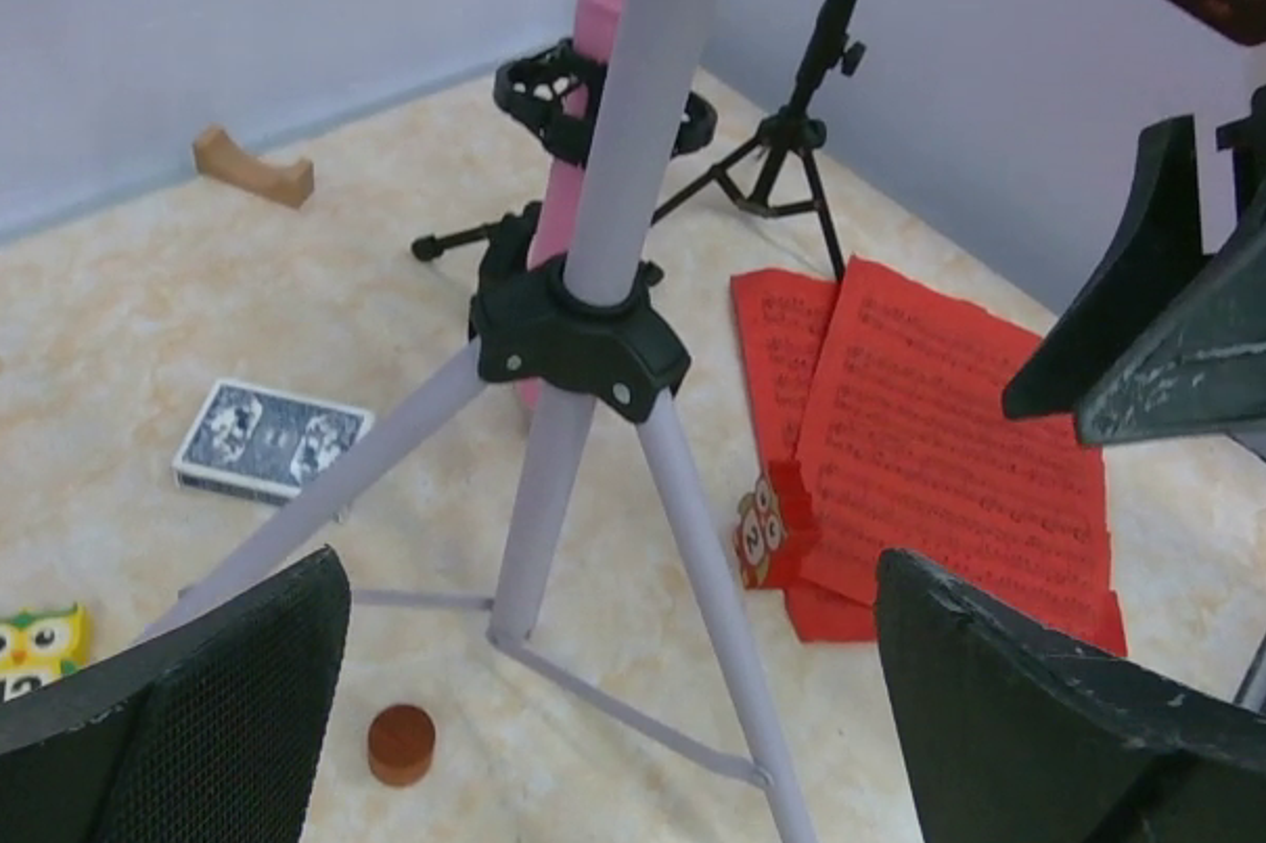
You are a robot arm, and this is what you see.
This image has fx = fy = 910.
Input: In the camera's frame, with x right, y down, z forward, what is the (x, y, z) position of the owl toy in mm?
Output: (-258, 87, 391)
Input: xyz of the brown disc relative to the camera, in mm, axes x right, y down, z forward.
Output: (-91, 125, 392)
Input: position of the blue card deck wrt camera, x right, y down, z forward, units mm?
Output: (-183, -12, 484)
